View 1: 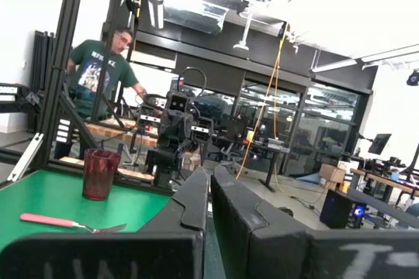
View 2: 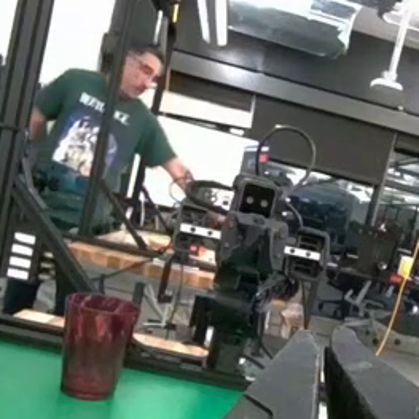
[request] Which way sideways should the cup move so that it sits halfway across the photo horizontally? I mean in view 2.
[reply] right
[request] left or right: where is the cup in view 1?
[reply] left
